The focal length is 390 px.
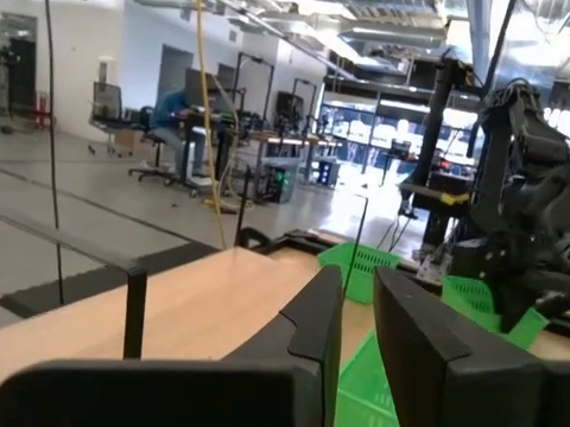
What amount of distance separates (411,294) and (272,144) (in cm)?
457.0

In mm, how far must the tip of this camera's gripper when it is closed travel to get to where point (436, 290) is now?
662

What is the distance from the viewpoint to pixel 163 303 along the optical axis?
1.463 feet

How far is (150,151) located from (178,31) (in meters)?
1.616

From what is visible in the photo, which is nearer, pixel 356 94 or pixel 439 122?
pixel 439 122

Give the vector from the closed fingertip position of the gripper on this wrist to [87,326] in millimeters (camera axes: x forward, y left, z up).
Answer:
(267, 205, -86)

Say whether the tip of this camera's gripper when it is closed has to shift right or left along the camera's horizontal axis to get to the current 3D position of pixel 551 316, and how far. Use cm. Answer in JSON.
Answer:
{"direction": "right", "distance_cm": 45.5}

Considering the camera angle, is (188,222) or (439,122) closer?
(439,122)

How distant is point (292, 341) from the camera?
0.063 metres

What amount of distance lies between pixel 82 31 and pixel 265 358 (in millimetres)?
5911

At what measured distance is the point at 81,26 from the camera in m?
4.925

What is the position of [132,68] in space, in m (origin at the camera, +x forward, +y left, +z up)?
(5.059, 1.921, 1.845)

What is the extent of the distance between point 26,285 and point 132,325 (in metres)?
2.423

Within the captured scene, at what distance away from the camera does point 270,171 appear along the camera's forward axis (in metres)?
4.476

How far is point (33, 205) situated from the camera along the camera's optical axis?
3.223 metres

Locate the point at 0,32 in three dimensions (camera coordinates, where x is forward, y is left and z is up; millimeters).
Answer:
(4672, 3221, 2061)

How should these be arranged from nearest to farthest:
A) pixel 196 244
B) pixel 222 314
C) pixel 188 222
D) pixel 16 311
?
pixel 222 314
pixel 16 311
pixel 196 244
pixel 188 222

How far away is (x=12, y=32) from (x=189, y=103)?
2.185 meters

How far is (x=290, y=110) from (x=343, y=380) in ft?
14.513

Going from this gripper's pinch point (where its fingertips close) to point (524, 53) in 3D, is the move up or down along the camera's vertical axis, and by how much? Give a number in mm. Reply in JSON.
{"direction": "up", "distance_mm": 1531}

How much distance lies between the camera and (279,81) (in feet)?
15.628

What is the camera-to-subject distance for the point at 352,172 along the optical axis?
170.94 inches

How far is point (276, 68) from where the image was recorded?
4736 millimetres

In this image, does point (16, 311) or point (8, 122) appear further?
point (8, 122)

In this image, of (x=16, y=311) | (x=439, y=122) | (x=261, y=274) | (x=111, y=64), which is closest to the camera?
(x=261, y=274)

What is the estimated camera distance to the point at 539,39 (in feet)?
11.122

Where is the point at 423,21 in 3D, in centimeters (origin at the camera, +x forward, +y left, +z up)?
(402.2, -149.4, 207.1)
